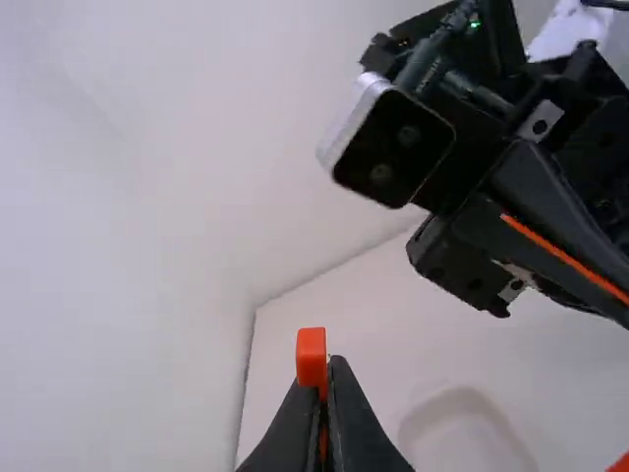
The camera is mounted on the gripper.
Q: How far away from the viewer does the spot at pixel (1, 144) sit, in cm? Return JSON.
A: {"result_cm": 54.2}
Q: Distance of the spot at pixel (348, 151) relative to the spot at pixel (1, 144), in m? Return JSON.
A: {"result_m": 0.622}
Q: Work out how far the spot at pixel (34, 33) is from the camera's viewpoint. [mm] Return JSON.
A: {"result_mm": 757}
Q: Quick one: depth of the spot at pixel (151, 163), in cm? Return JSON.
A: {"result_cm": 88.2}
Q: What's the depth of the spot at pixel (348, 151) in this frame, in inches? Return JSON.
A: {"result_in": 5.7}
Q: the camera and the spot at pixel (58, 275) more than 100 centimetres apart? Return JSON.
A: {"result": false}
